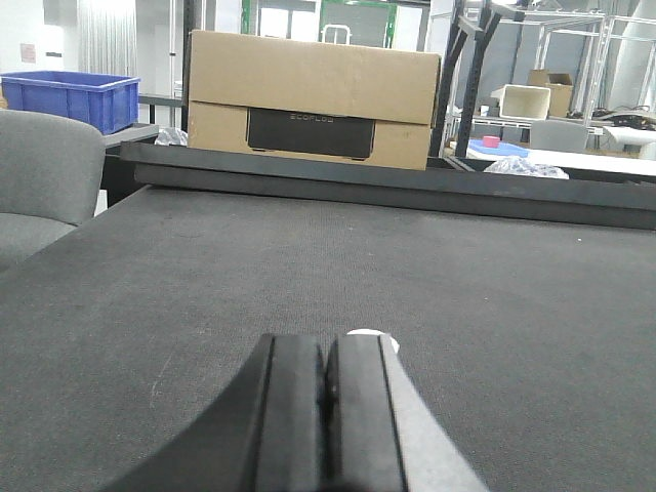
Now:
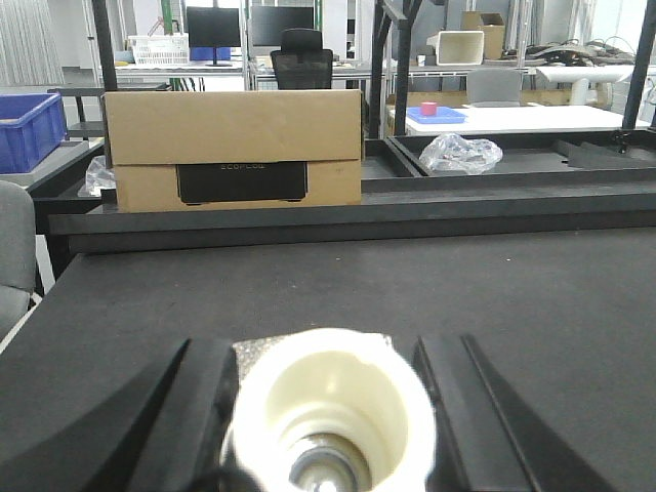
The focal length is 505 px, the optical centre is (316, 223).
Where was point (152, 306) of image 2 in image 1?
[208, 224]
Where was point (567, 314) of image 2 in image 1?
[647, 282]
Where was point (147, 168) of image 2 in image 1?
[220, 108]
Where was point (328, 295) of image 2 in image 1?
[386, 239]
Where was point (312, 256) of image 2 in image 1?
[370, 213]
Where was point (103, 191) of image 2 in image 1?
[171, 144]
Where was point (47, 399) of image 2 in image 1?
[100, 266]
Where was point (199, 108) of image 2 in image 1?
[278, 53]
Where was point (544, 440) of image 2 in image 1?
on the gripper
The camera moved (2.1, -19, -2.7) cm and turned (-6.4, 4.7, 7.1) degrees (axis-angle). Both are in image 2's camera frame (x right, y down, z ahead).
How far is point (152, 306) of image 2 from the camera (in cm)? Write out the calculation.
In image 1: (208, 224)
Lens distortion: small
With the camera's turn undone = (208, 224) rotated by (6.4, -4.7, -7.1) degrees = (161, 183)
Parallax in y = 183 − 306 = -123 px
Pixels from centre = 183 − 223 = -40 px
Depth = (focal length × move down − pixels from centre × move ahead) / parallax = (505 × (-19) − (-40) × (-2.7)) / (-123) = (-9595 − 108) / (-123) = -9703 / (-123) = 78.9 cm
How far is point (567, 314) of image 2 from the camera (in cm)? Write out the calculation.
In image 1: (647, 282)
Lens distortion: small
With the camera's turn undone = (647, 282) rotated by (6.4, -4.7, -7.1) degrees = (591, 187)
Parallax in y = 187 − 314 = -127 px
Pixels from centre = 187 − 223 = -36 px
Depth = (focal length × move down − pixels from centre × move ahead) / parallax = (505 × (-19) − (-36) × (-2.7)) / (-127) = (-9595 − 97.2) / (-127) = -9692.2 / (-127) = 76.3 cm
